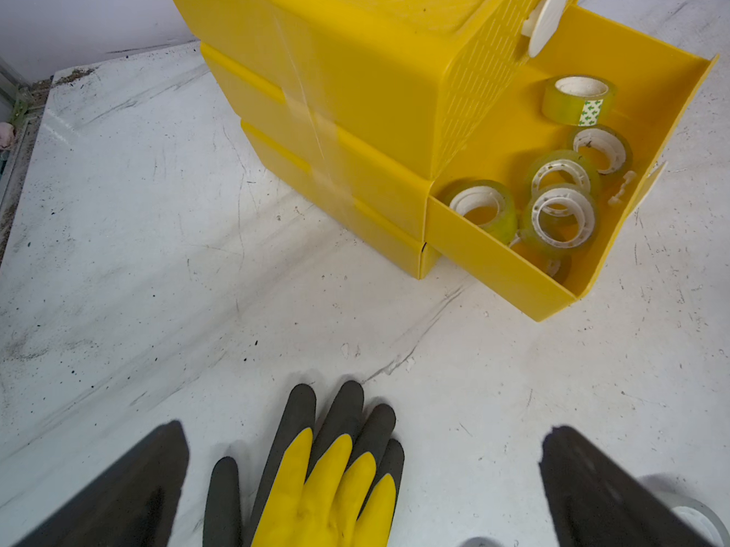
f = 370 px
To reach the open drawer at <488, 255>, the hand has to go right.
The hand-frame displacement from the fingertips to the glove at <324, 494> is 1.2 inches to the left, 6.8 inches down and 3.5 inches forward.
